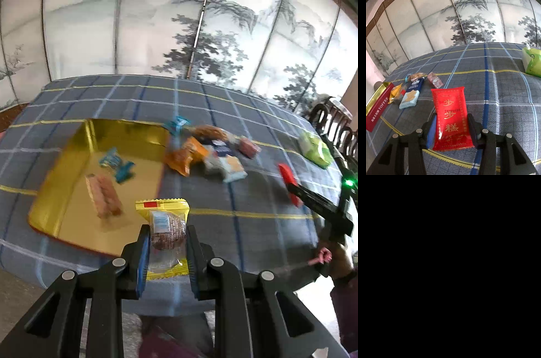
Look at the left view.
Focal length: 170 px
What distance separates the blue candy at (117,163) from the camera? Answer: 28.3 centimeters from the camera.
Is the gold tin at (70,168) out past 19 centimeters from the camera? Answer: yes
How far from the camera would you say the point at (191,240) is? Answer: Depth: 9.7 centimeters.
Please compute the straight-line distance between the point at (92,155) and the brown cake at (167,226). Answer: Around 26.7 centimeters.
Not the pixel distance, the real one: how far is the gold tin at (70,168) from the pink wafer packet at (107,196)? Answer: About 11.5 centimeters apart.
